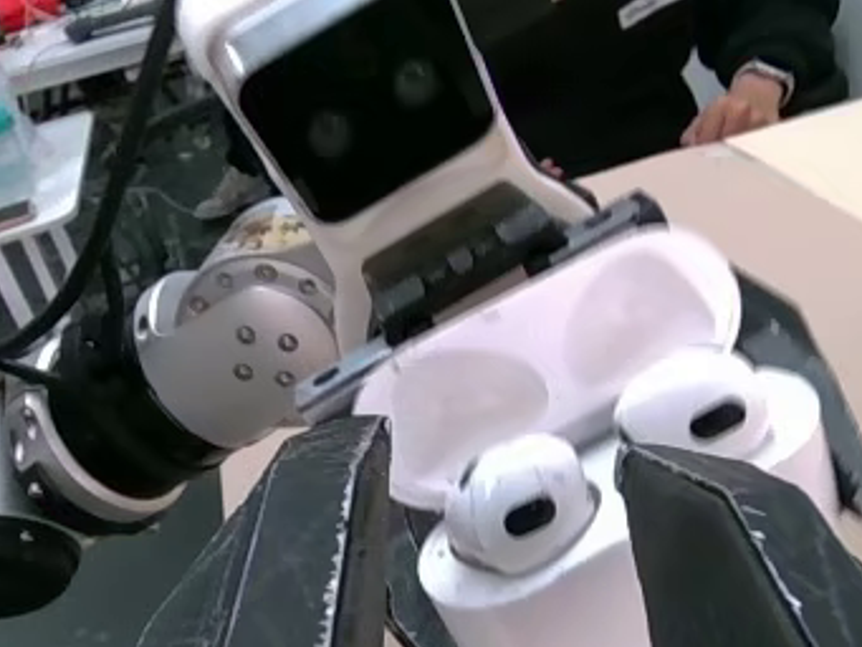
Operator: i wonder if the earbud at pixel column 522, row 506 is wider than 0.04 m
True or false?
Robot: false
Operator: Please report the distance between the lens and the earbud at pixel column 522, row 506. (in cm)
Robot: That's 12.1 cm.
